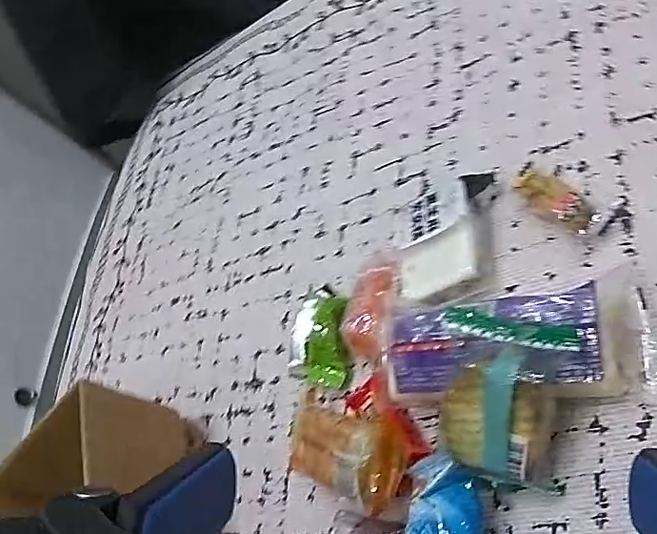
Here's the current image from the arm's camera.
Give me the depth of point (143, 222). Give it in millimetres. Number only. 663
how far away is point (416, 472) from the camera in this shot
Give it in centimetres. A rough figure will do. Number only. 31
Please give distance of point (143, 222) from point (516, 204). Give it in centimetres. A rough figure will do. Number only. 40
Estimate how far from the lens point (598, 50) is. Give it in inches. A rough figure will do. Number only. 15
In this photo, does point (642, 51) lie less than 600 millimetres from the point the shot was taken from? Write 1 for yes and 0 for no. 1
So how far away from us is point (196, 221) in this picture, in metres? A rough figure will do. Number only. 0.59
